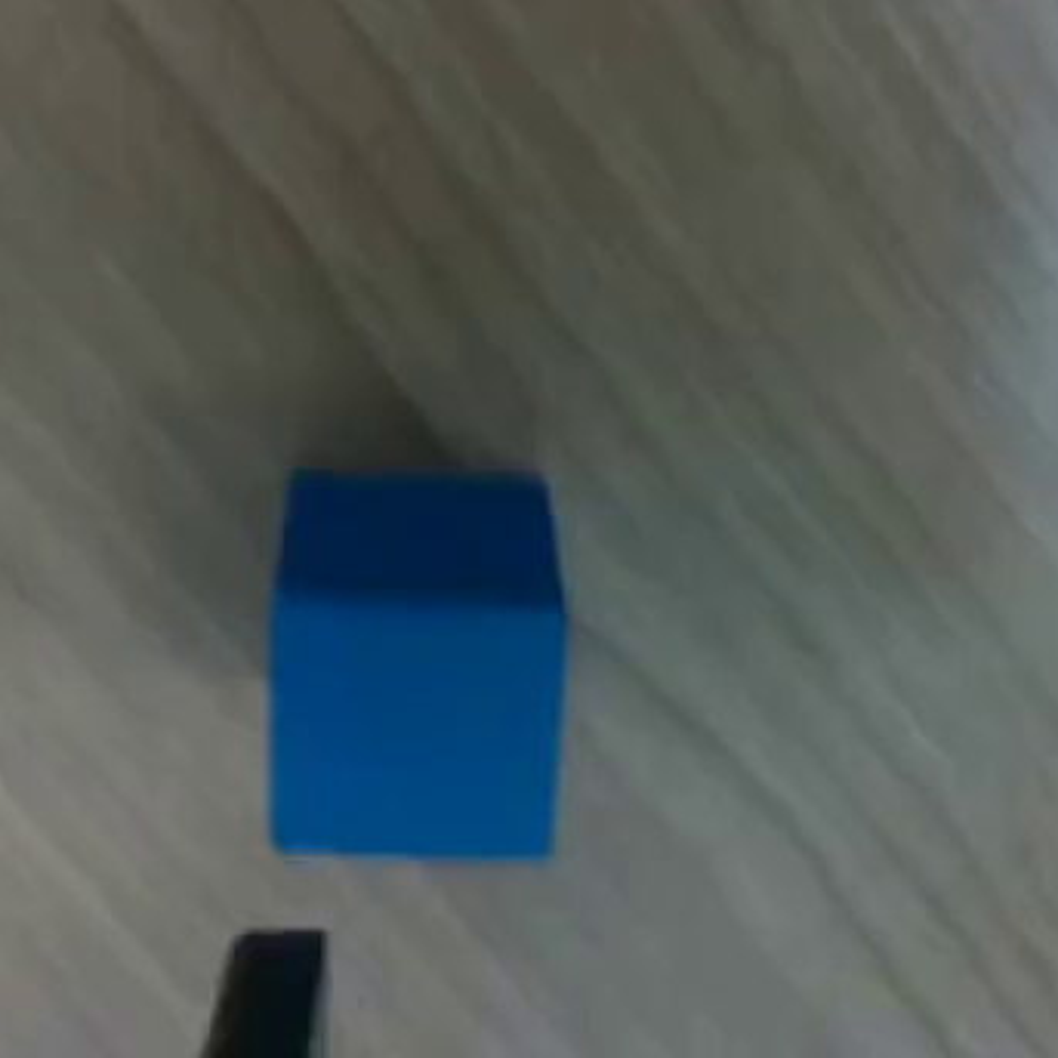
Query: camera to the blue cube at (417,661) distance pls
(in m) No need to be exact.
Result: 0.16 m
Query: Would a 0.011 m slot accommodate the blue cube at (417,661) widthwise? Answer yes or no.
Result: no
